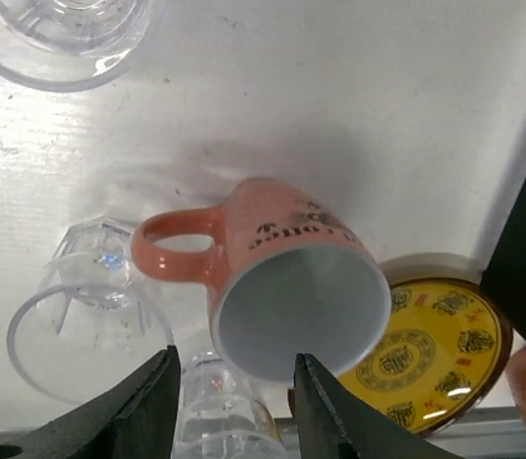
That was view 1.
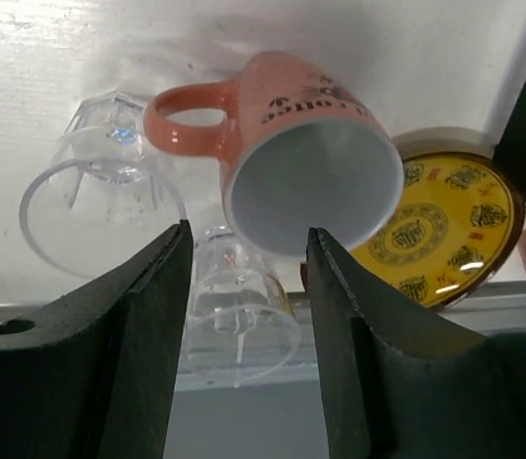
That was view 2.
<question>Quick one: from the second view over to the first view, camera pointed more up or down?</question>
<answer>Up.</answer>
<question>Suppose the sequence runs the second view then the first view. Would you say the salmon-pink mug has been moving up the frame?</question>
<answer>No.</answer>
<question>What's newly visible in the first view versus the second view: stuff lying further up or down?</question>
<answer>Up.</answer>
